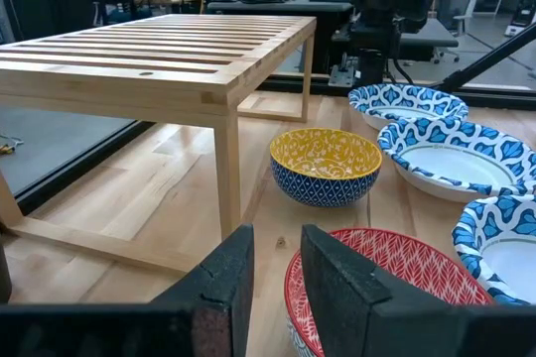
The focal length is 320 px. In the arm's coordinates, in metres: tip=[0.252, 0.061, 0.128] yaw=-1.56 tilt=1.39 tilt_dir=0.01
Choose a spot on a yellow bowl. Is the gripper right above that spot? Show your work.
Yellow bowl: at (327, 162)
Where the gripper would land: below the image
Offset right in the image ≈ 0.085 m
Offset up in the image ≈ 0.278 m
Image right, in the arm's axes = (cos(yaw), sin(yaw)) = (cos(-1.56), sin(-1.56)) = (0.011, -1.000)
Image up, in the arm's axes = (-sin(yaw), cos(yaw)) = (1.000, 0.011)
Move = offset right × image right + offset up × image up = 0.085 × (0.011, -1.000) + 0.278 × (1.000, 0.011) = (0.279, -0.082) m
Target = tip + move = (0.252, 0.061) + (0.279, -0.082) = (0.531, -0.021) m
Length of the move = √(0.279² + (-0.082)²) = 0.291 m
Lined up (within 0.02 m)? 0.291 ≥ 0.02, so no
